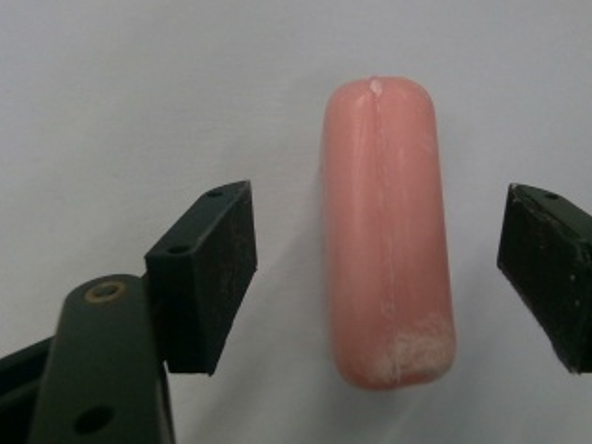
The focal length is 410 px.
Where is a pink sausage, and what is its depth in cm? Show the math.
Location: (393, 325)
Endpoints: (369, 79), (398, 386)
Size in pixels = sqrt((398 - 369)^2 + (386 - 79)^2) = 308 px
True size: about 7.6 cm
Distance = focal length * true size / size in pixels = 410 * 7.6 / 308 = 10.1 cm
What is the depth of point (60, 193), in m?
0.142
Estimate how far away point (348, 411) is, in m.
0.138
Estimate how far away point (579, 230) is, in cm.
8.1
